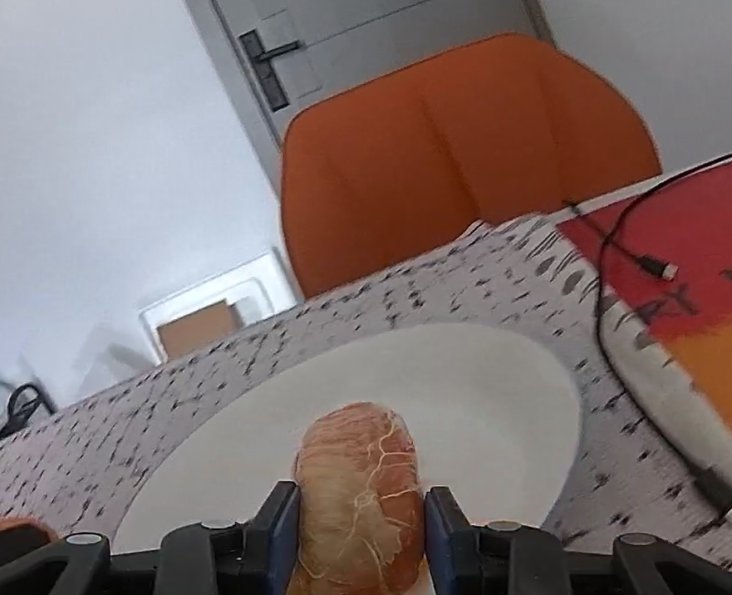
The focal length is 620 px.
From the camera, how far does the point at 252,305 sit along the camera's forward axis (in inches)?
70.49

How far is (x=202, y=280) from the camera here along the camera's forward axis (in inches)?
70.62

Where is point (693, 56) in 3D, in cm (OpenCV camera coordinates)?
(59.0, -44.9, 95.7)

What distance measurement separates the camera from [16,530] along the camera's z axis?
0.495 feet

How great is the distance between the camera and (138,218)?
1.725 m

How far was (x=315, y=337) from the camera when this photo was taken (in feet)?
1.474

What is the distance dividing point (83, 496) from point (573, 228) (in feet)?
1.290

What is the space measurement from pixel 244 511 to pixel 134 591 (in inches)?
8.11

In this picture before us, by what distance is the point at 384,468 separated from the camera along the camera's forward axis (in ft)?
0.421

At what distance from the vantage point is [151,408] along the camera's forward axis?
465mm

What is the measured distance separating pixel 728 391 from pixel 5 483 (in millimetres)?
540

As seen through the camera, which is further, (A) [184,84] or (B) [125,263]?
(B) [125,263]

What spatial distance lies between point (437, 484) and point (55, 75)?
1775 millimetres

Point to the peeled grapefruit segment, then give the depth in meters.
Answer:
(358, 508), 0.120 meters

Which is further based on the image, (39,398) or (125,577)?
(39,398)

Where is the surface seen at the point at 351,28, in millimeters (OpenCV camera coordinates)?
(-40, -728, 1569)

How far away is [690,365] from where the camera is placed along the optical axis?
263mm

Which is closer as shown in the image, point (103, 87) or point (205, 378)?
point (205, 378)
